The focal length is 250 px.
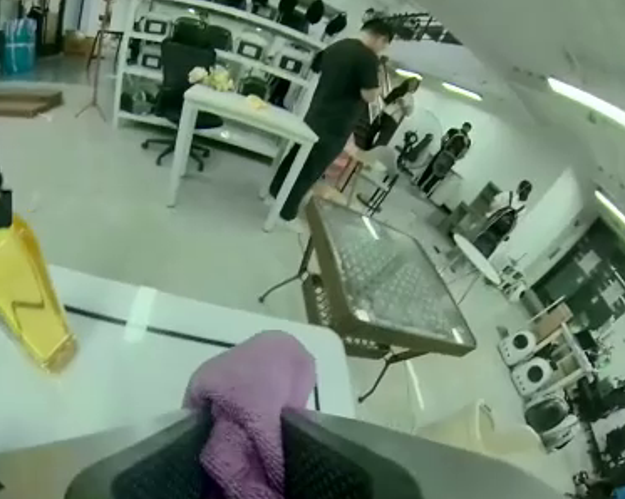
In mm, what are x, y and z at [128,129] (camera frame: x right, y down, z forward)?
(-1971, -1445, 2273)

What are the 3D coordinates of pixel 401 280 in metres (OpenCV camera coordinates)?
(0.318, 0.104, 0.910)

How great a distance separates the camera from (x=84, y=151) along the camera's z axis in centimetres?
164.0

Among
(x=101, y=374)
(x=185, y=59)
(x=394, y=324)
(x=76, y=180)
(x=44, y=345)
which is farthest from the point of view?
(x=185, y=59)

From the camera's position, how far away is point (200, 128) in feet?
6.40

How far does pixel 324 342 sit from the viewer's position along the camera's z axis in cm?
32.1

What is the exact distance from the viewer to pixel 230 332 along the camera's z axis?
26.1 cm

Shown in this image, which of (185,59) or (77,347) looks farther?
(185,59)

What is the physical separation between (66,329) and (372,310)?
657 millimetres

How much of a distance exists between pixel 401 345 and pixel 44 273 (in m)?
0.80

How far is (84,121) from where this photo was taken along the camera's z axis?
2.03 metres

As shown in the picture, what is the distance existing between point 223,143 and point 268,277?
228.1cm

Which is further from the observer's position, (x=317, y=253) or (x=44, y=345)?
(x=317, y=253)

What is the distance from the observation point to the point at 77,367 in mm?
146

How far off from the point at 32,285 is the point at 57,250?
4.705 ft

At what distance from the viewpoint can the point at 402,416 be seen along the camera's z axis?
4.267 ft

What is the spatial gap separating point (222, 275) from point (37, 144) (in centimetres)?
223.7

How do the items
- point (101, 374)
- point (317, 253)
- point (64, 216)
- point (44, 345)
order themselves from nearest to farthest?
point (44, 345)
point (101, 374)
point (317, 253)
point (64, 216)

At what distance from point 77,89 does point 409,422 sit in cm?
576.4

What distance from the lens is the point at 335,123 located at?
5.507 feet

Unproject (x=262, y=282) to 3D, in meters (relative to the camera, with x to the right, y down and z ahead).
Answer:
(-0.303, 0.199, 1.522)

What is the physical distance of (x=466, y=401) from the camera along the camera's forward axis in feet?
5.59

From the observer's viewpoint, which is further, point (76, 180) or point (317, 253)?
point (76, 180)
